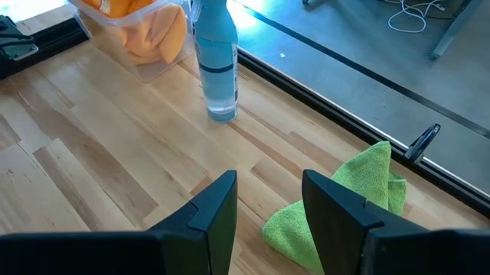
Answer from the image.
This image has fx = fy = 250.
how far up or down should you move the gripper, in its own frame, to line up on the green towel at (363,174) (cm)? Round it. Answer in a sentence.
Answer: Shift 13 cm down.
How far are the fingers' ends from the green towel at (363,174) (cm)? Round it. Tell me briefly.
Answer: approx 31 cm
